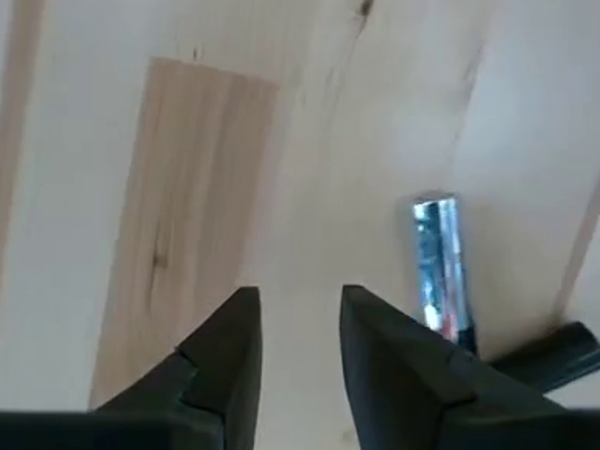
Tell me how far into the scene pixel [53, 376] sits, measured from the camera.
About 6.1 inches.

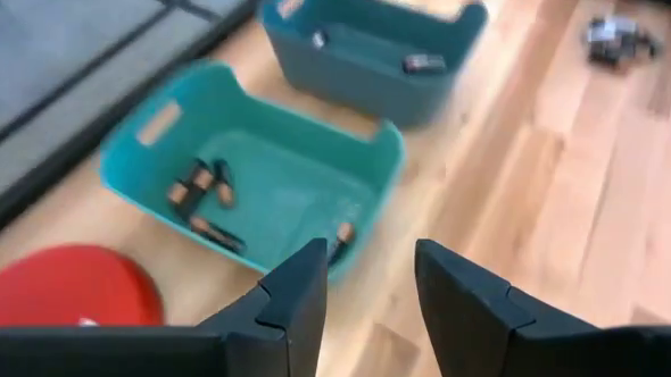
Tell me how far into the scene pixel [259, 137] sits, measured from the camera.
About 14.5 inches.

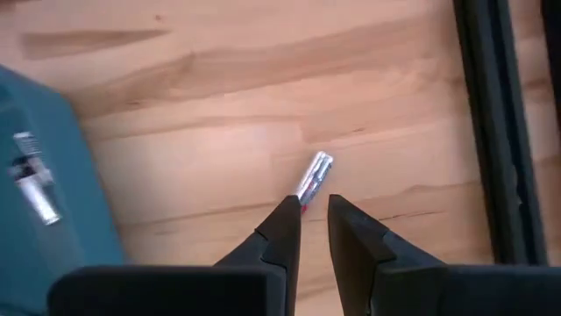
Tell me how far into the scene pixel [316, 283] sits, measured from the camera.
About 7.8 inches.

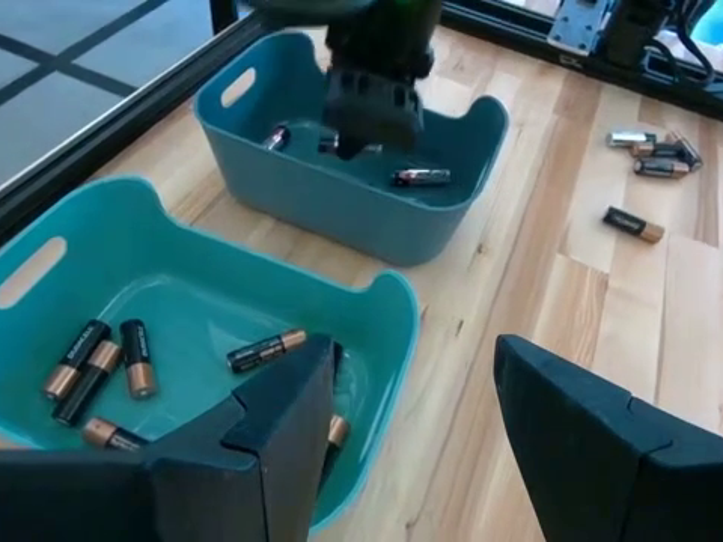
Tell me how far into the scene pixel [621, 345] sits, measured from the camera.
About 13.5 inches.

